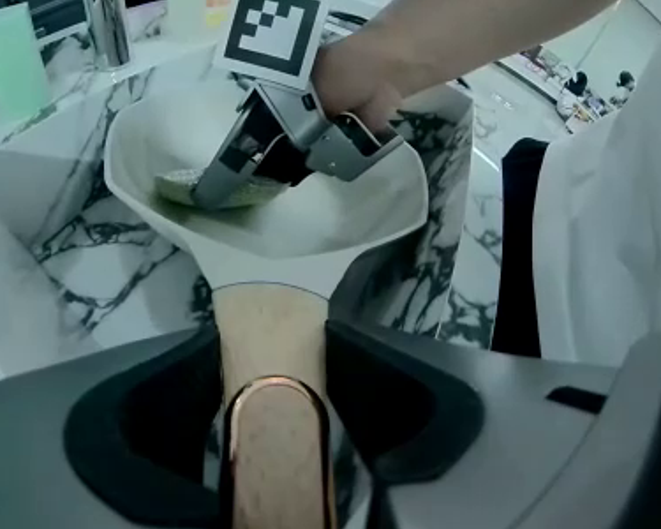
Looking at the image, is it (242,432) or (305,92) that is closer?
(242,432)

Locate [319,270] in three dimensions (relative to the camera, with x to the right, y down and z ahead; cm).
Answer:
(-0.5, 0.3, 14.0)

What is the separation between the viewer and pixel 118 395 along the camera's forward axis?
45 millimetres

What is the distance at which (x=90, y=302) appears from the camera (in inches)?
8.01

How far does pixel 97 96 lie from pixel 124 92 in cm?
3.1

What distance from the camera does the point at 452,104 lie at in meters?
0.276

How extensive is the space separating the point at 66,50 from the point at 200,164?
21.3 cm

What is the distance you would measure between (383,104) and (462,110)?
16.5 centimetres

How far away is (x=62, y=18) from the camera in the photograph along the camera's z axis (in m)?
0.206

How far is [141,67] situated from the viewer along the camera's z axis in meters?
0.185

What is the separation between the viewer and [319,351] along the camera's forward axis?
0.125 metres

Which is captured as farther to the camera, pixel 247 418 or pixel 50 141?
pixel 50 141

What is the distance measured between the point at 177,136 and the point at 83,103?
11.6 centimetres

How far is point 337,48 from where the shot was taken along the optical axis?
0.486 feet

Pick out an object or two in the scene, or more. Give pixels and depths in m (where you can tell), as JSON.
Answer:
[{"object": "green cup", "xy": [7, 59]}, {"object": "scrubber", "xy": [201, 189], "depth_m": 0.201}, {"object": "pan", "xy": [360, 217], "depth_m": 0.303}]

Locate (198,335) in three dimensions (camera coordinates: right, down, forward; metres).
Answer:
(-0.043, 0.026, 0.083)

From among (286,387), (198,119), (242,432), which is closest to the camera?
(242,432)

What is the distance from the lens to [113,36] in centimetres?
14.4
